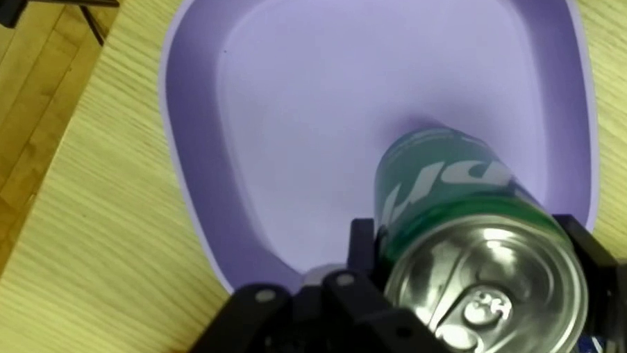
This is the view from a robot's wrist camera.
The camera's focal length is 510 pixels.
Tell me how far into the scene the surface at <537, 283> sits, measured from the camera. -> 13.0cm
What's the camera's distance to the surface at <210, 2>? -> 22.8cm
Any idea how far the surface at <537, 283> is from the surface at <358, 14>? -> 15.0cm
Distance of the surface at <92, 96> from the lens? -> 27.1cm
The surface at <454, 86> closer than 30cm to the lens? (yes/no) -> Yes
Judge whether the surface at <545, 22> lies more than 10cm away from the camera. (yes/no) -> Yes
